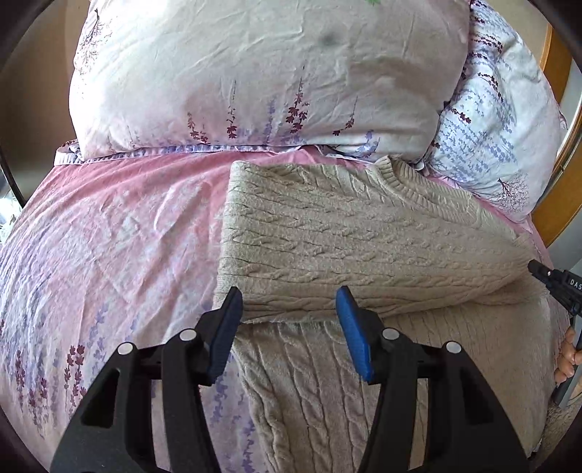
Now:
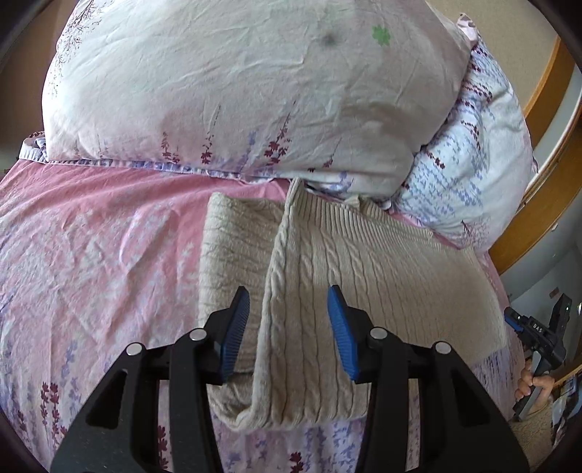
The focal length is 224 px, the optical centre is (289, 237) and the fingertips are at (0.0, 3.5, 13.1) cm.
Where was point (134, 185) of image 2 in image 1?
[167, 166]
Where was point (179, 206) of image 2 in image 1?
[211, 177]
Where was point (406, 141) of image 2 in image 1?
[425, 97]
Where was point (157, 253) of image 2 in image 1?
[190, 219]
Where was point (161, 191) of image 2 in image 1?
[194, 168]
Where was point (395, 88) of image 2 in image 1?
[399, 43]
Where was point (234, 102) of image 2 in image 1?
[247, 75]
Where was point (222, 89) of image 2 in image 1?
[234, 66]
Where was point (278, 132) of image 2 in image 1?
[295, 98]
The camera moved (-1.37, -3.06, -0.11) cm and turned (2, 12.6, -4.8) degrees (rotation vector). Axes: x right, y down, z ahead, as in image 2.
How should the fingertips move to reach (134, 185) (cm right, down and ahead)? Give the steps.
In image 1: (167, 166)
Lens distortion: too large to triangulate
Depth ~ 17.6 cm
Right of the camera ~ -15.1 cm
Down from the camera ~ -5.1 cm
Offset = (right, down, depth) - fingertips = (-15.1, -5.1, 17.6) - (0.0, 3.5, 13.1) = (-15.1, -8.6, 4.5) cm
Is that point where the fingertips would close? no
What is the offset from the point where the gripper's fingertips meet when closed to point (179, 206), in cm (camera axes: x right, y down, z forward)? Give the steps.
In image 1: (211, 177)
Lens distortion: small
Corrected for the turn = (211, 177) rotated by (-2, -12.6, 4.8) degrees = (157, 170)
Shift in y = 170 - 206 = -36 px
Pixels from centre = 170 - 237 = -67 px
Depth = (focal length * move down - pixels from centre * move ahead) / shift = (224 * (-3.06) - (-67) * (-0.11)) / (-36) = (-685.44 - 7.37) / (-36) = -692.81 / (-36) = 19.2 cm
Right of the camera ~ -10.3 cm
Down from the camera ~ -3.0 cm
Offset = (right, down, depth) - fingertips = (-10.3, -3.0, 19.2) - (0.0, 3.5, 13.1) = (-10.3, -6.5, 6.1) cm
Is that point where the fingertips would close? no
